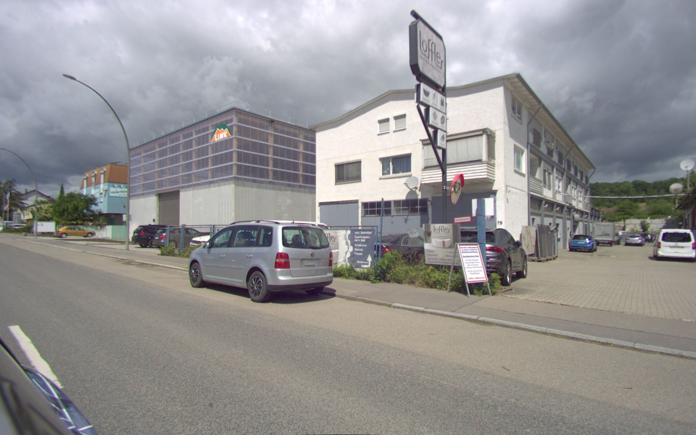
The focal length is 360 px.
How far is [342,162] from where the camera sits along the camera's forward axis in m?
26.6

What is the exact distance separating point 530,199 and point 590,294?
15.9m

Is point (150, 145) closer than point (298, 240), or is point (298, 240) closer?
point (298, 240)

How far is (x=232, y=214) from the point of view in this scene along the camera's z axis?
33.6 metres

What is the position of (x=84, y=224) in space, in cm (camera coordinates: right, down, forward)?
(-4139, 132, 5800)

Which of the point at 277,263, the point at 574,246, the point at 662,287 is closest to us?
the point at 277,263

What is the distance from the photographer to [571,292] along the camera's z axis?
8.97 m

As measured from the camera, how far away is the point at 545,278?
39.6 feet

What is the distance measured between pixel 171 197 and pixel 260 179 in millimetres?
14202

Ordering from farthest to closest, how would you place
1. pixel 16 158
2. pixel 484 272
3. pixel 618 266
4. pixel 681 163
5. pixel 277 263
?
1. pixel 16 158
2. pixel 681 163
3. pixel 618 266
4. pixel 484 272
5. pixel 277 263

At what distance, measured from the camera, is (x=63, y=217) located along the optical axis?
178ft

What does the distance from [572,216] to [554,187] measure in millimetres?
9245

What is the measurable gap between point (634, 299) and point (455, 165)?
1255cm

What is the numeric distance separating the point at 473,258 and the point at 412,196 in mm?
13292

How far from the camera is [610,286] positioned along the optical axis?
10077 mm

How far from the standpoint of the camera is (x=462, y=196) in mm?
20675

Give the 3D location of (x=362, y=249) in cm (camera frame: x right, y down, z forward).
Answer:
(58, 93, 1052)

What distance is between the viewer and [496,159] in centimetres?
1952

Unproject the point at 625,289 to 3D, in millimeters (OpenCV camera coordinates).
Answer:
(7509, 1891, 9586)

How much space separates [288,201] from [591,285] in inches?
1219

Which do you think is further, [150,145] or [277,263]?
[150,145]

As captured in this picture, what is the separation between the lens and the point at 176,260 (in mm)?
17309

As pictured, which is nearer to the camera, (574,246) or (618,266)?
(618,266)
